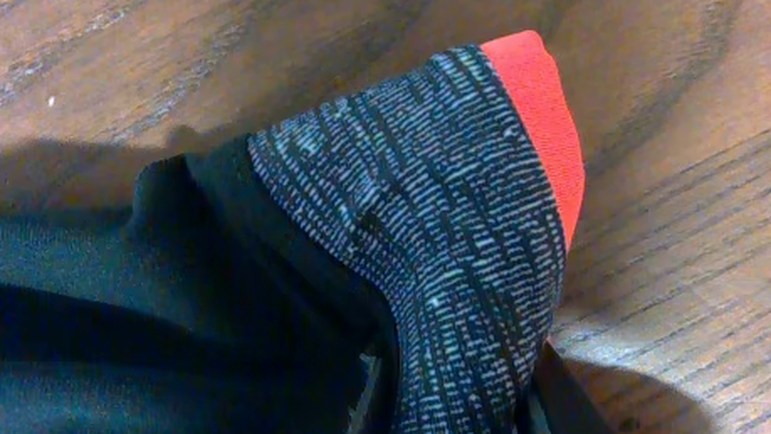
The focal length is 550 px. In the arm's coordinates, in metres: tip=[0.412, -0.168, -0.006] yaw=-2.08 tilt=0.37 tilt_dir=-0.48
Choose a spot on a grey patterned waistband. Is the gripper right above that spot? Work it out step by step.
Grey patterned waistband: at (440, 201)
Where the gripper would land: (449, 364)
Error right in the picture ≈ -0.001 m
Error up in the picture ≈ 0.030 m
Picture right, in the arm's axes = (cos(yaw), sin(yaw)) = (cos(-2.08), sin(-2.08)) = (-0.487, -0.873)
Picture up, in the arm's axes = (-sin(yaw), cos(yaw)) = (0.873, -0.487)
Move = error right × picture right + error up × picture up = -0.001 × (-0.487, -0.873) + 0.030 × (0.873, -0.487) = (0.027, -0.014) m
New position = tip + move = (0.412, -0.168) + (0.027, -0.014) = (0.439, -0.182) m
Distance to move = √(0.027² + (-0.014)²) = 0.030 m
Lined up (within 0.02 m)? 0.030 ≥ 0.02, so no
